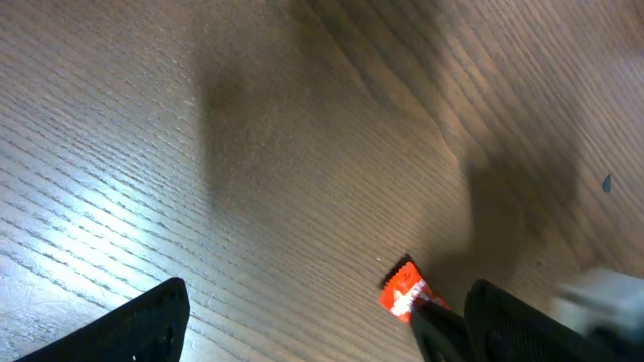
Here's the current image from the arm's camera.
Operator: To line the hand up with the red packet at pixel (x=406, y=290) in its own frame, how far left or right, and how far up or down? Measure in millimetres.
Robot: 58 to the right, 99 down
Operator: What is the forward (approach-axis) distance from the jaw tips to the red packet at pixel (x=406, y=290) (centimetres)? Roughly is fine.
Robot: 10
